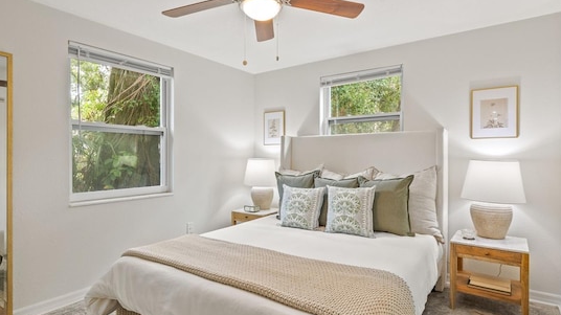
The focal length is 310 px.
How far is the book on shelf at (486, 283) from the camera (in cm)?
254.1
